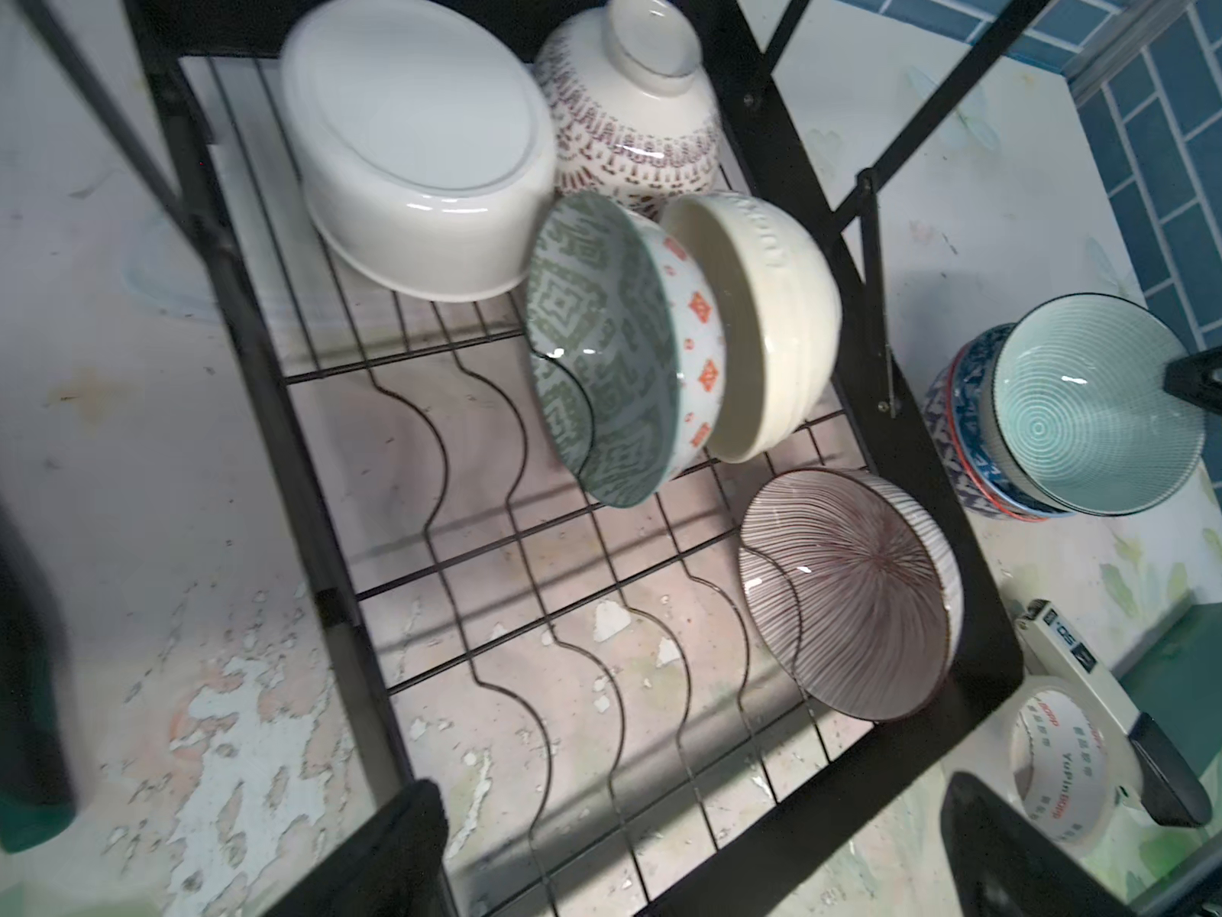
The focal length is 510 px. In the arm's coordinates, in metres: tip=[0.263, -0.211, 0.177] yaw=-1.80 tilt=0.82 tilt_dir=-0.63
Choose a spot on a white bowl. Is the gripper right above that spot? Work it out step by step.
White bowl: at (418, 151)
Where the gripper would land: (544, 711)
Gap right in the image ≈ -0.072 m
Gap up in the image ≈ 0.200 m
Image right, in the arm's axes = (cos(yaw), sin(yaw)) = (cos(-1.80), sin(-1.80)) = (-0.227, -0.974)
Image up, in the arm's axes = (-sin(yaw), cos(yaw)) = (0.974, -0.227)
Move = gap right × image right + gap up × image up = -0.072 × (-0.227, -0.974) + 0.200 × (0.974, -0.227) = (0.211, 0.025) m
Target = tip + move = (0.263, -0.211) + (0.211, 0.025) = (0.474, -0.186) m
Distance to move = √(0.211² + 0.025²) = 0.212 m
Lined up (within 0.02 m)? 0.212 ≥ 0.02, so no
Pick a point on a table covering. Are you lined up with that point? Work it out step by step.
Table covering: at (236, 715)
Where the gripper would land: (544, 711)
Gap right in the image ≈ -0.119 m
Gap up in the image ≈ 0.004 m
Image right, in the arm's axes = (cos(yaw), sin(yaw)) = (cos(-1.80), sin(-1.80)) = (-0.227, -0.974)
Image up, in the arm's axes = (-sin(yaw), cos(yaw)) = (0.974, -0.227)
Move = gap right × image right + gap up × image up = -0.119 × (-0.227, -0.974) + 0.004 × (0.974, -0.227) = (0.031, 0.115) m
Target = tip + move = (0.263, -0.211) + (0.031, 0.115) = (0.294, -0.096) m
Distance to move = √(0.031² + 0.115²) = 0.119 m
Lined up (within 0.02 m)? 0.119 ≥ 0.02, so no
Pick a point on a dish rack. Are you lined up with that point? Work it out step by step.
Dish rack: at (847, 793)
Where the gripper would land: (544, 711)
Gap right in the image ≈ 0.131 m
Gap up in the image ≈ -0.035 m
Image right, in the arm's axes = (cos(yaw), sin(yaw)) = (cos(-1.80), sin(-1.80)) = (-0.227, -0.974)
Image up, in the arm's axes = (-sin(yaw), cos(yaw)) = (0.974, -0.227)
Move = gap right × image right + gap up × image up = 0.131 × (-0.227, -0.974) + (-0.035) × (0.974, -0.227) = (-0.064, -0.120) m
Target = tip + move = (0.263, -0.211) + (-0.064, -0.120) = (0.199, -0.331) m
Distance to move = √((-0.064)² + (-0.120)²) = 0.136 m
Lined up (within 0.02 m)? 0.136 ≥ 0.02, so no
